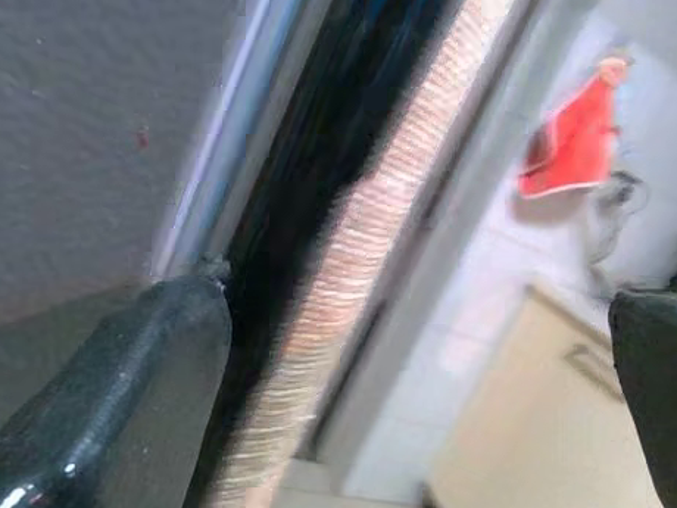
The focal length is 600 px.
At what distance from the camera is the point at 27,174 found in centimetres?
8.6

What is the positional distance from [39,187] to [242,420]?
49mm

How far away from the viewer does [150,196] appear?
0.301 ft

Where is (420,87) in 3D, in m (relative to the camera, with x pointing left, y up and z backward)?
(-0.013, 0.026, -0.092)

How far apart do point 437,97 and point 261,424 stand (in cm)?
6.2

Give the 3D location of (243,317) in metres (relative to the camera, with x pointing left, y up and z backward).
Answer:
(0.015, -0.010, -0.098)

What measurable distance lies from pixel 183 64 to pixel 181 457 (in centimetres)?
5.7

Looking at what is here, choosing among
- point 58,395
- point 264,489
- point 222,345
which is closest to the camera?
point 58,395

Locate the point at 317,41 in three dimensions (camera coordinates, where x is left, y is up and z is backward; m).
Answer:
(0.003, 0.033, -0.092)

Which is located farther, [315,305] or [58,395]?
[315,305]

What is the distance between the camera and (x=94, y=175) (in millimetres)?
89

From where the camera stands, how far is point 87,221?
9.1 centimetres

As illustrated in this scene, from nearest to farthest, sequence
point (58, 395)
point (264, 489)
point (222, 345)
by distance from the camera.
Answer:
point (58, 395) → point (222, 345) → point (264, 489)

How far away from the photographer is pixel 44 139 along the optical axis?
0.279 ft

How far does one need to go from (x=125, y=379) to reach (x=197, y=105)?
0.144 ft

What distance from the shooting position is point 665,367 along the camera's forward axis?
79mm

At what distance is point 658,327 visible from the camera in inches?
3.22

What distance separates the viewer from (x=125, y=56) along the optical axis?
0.084 metres

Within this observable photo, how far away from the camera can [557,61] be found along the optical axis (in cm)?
107.1

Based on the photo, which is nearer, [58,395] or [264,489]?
[58,395]

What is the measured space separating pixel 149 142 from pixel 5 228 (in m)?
0.024

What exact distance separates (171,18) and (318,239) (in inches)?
1.50

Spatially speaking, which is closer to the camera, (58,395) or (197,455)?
(58,395)
